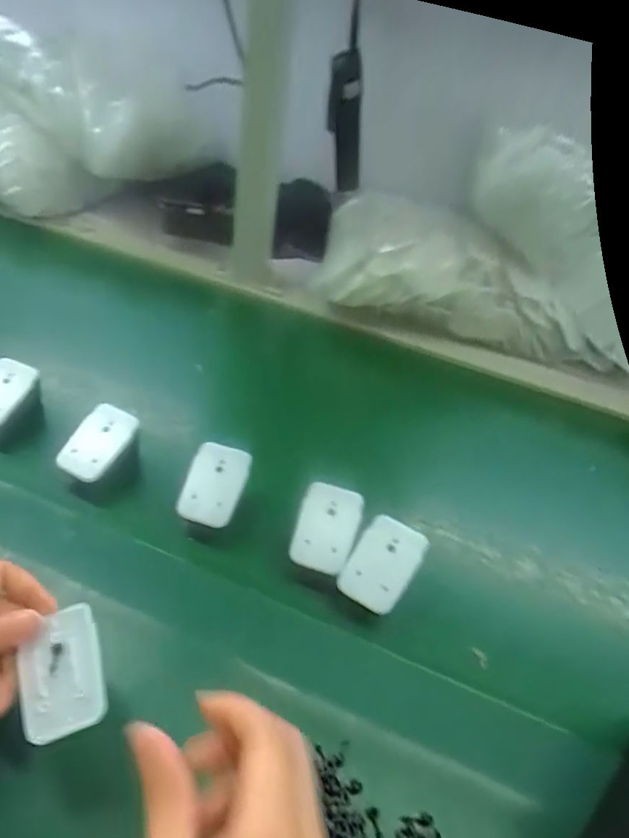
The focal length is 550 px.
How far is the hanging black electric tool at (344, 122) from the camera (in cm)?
70.5
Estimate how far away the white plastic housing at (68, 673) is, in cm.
30.1
